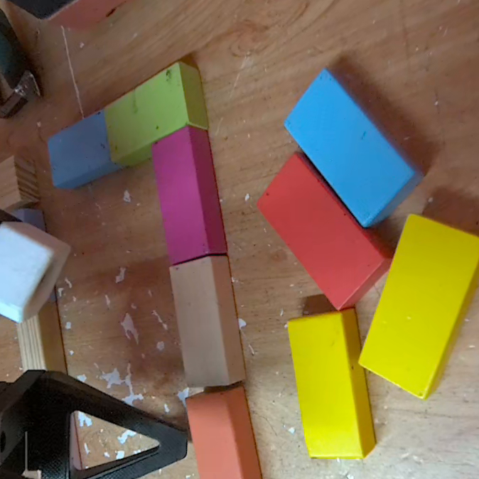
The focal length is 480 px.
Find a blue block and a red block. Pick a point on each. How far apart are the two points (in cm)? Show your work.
Blue block: at (362, 166), depth ≈ 19.1 cm
Red block: at (343, 255), depth ≈ 19.7 cm
Difference in the image plane ≈ 3.3 cm
Depth difference = 19.7 - 19.1 = 0.6 cm
Total distance = √(difference in the image plane² + depth difference²) = √(3.3² + 0.6²) = 3.4 cm
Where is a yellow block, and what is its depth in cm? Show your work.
Pixel: (443, 255)
Edge pixels: (393, 383), (451, 227)
Span in pixels = √((451 - 393)² + (383 - 227)²) = 166 px
Actual span ≈ 5.9 cm
Depth = focal length × actual span / span in pixels = 480 × 5.9 / 166 = 17.1 cm
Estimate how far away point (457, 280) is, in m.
0.172
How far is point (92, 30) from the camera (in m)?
0.293
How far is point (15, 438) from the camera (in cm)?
19.9
